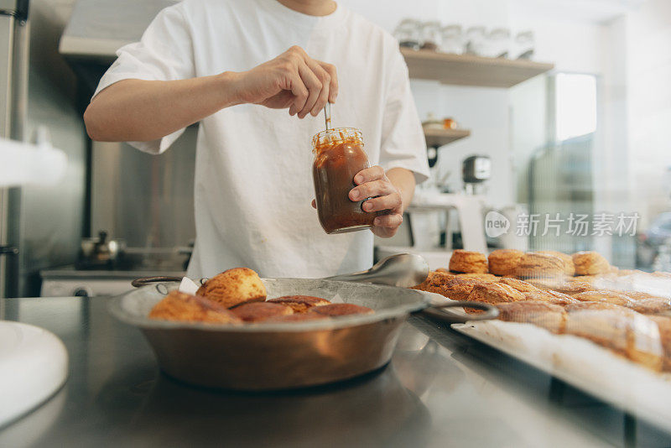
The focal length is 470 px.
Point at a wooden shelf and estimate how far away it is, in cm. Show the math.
Location: (470, 68)
Edges: (406, 61), (552, 68)
Size in pixels = √((552 − 406)² + (68 − 61)²) = 146 px
Real size ≈ 55.9 cm
Depth = focal length × real size / size in pixels = 470 × 55.9 / 146 = 180.0 cm
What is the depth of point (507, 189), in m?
1.997
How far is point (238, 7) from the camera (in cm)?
81.3
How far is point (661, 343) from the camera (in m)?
0.289
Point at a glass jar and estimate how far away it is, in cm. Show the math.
Location: (339, 179)
Edges: (335, 127), (343, 232)
Size in pixels = √((343 − 335)² + (232 − 127)²) = 105 px
Real size ≈ 11.8 cm
Depth = focal length × real size / size in pixels = 470 × 11.8 / 105 = 52.8 cm
